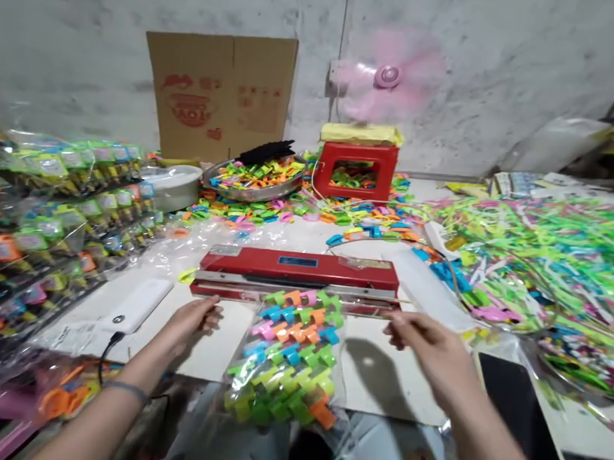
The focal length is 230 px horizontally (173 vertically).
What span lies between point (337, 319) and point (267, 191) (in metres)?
0.570

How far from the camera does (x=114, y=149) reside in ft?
1.622

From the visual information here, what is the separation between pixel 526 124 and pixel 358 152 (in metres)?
0.840

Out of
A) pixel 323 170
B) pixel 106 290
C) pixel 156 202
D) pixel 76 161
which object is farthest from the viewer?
pixel 323 170

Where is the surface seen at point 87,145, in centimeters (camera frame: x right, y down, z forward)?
(-44.6, -22.8, 44.1)

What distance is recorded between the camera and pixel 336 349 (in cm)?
34.6

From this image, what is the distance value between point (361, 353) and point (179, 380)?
71.3 centimetres

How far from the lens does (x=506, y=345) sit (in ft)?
1.553

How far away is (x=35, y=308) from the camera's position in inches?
16.52

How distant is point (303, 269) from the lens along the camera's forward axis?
516 millimetres

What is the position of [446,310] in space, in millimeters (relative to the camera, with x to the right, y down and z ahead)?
(305, 235, 542)

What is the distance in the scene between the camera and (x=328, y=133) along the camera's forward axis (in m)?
0.792

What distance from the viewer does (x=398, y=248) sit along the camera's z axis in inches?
28.47

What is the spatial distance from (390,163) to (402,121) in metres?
0.412

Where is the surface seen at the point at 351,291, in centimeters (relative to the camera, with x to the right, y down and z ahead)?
(8.6, 15.9, 47.1)

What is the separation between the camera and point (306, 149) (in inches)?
47.84

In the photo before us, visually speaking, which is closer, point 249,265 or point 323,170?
point 249,265

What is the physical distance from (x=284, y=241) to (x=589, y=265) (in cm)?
76.9

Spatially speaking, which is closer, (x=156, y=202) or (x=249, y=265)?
(x=249, y=265)

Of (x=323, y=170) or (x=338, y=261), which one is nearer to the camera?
(x=338, y=261)

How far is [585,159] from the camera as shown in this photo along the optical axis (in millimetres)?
951

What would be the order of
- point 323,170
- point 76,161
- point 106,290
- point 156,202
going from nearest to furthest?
point 76,161
point 106,290
point 156,202
point 323,170

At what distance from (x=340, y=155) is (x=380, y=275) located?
549 mm
